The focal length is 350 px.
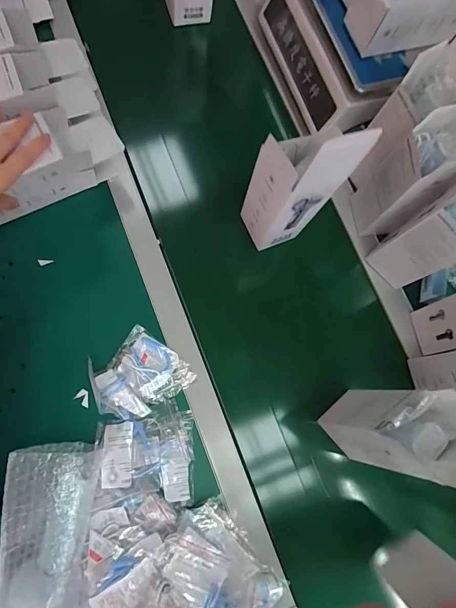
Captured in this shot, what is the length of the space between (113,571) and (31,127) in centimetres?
52.6

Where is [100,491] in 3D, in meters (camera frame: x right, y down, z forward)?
(-0.163, 0.239, 0.429)

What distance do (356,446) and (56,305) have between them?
0.463m

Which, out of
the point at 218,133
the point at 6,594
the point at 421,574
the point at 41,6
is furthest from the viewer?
the point at 218,133

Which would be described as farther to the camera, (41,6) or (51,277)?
(41,6)

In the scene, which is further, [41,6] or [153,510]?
[41,6]

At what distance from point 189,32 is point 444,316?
28.56 inches

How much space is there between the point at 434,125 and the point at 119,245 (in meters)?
0.452

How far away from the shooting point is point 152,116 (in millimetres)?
938

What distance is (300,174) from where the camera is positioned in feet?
1.319

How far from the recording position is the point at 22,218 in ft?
1.740

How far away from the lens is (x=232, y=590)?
0.418 meters

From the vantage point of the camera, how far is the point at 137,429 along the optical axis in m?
0.469

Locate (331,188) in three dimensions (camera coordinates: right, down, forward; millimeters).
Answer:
(126, -140, 448)

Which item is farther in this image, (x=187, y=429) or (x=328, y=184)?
(x=187, y=429)

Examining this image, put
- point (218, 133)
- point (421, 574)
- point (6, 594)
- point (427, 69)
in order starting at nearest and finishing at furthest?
point (6, 594) → point (421, 574) → point (427, 69) → point (218, 133)

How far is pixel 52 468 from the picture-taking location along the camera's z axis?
0.376m

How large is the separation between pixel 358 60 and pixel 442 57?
134 mm

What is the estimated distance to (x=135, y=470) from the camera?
0.436 meters

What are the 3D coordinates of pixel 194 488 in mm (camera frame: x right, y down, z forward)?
(-47, 250, 464)

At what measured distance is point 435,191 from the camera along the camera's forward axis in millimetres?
494

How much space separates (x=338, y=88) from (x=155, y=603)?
0.743m

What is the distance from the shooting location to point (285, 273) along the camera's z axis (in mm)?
756
